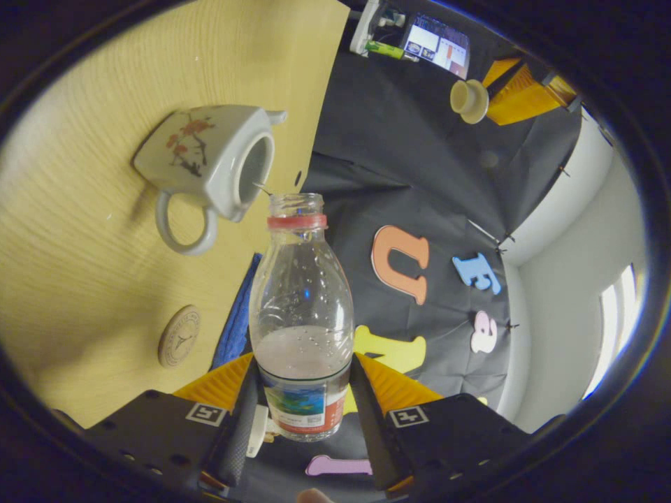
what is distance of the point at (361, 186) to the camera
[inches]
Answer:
45.7 inches.
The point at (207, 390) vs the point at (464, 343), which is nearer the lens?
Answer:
The point at (207, 390).
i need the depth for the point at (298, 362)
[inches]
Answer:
4.0 inches.
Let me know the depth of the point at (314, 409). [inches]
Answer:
4.2 inches.
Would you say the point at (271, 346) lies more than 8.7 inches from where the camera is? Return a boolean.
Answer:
False
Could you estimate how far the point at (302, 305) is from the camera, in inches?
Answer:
4.0 inches.
